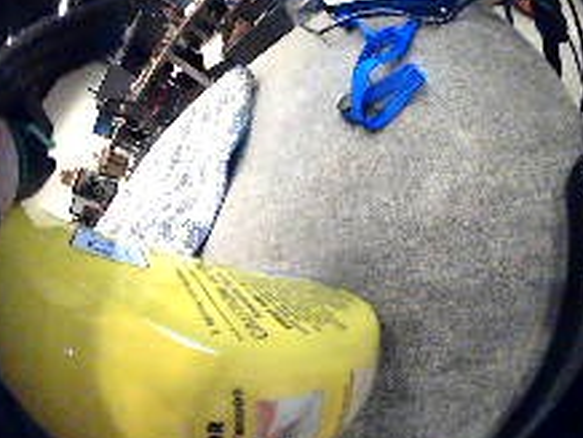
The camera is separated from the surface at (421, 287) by 0.09 m.
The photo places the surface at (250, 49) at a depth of 1.20 m.
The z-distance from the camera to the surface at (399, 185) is 0.10 m.
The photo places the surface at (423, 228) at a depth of 0.09 m.
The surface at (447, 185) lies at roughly 0.09 m from the camera.
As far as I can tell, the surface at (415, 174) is 0.10 m from the camera.
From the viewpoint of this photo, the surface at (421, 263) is 0.09 m away.
